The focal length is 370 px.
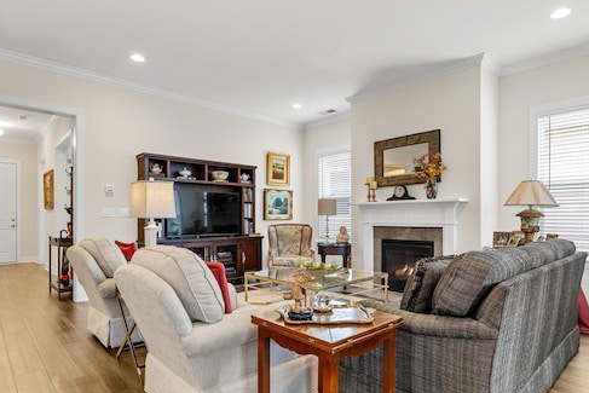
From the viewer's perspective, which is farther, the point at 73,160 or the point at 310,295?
the point at 73,160

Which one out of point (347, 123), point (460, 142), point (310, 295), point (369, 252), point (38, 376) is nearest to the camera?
point (310, 295)

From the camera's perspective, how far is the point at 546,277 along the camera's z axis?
199cm

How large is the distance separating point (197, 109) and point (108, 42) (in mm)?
1938

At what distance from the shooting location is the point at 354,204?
532cm

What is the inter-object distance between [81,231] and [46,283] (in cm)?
204

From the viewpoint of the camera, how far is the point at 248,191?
630 cm

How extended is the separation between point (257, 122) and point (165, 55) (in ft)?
8.20

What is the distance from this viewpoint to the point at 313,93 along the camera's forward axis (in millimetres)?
5472

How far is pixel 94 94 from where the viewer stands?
188 inches

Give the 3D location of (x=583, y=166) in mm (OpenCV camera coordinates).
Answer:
(3101, -320, 3953)

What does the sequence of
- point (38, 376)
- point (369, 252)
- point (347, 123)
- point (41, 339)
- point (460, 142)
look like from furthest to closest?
1. point (347, 123)
2. point (369, 252)
3. point (460, 142)
4. point (41, 339)
5. point (38, 376)

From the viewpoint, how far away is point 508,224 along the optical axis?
4.42 m

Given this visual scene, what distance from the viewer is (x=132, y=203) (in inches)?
161

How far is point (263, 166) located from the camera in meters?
6.59

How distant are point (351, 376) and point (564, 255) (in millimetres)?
1755

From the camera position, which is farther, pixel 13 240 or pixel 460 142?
pixel 13 240

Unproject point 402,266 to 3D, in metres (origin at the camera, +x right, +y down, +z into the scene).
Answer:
(1.42, 0.93, 4.83)

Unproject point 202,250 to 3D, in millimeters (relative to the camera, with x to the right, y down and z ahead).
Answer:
(-1365, 815, 5508)

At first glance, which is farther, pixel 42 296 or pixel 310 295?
pixel 42 296

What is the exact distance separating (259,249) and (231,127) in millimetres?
2068

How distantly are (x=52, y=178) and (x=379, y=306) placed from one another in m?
6.91

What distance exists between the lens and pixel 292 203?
7.00m
